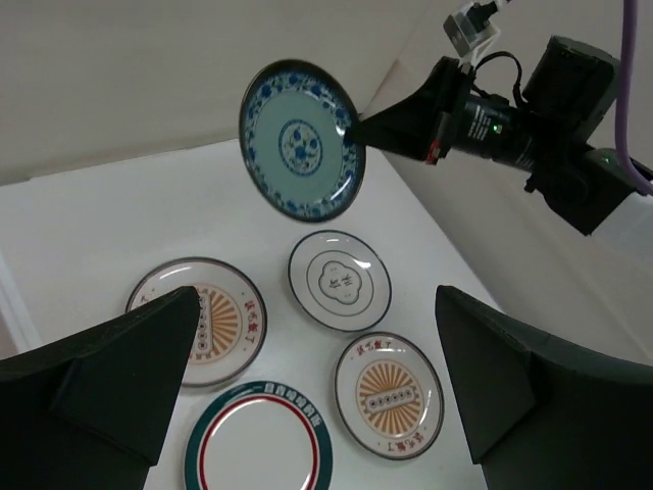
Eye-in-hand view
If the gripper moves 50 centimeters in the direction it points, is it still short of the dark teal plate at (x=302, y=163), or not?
No
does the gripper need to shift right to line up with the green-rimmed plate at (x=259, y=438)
No
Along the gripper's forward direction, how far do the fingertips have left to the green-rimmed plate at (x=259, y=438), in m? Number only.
0.046
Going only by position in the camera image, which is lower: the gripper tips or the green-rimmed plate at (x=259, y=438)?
The green-rimmed plate at (x=259, y=438)
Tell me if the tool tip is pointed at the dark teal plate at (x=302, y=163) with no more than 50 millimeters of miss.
No
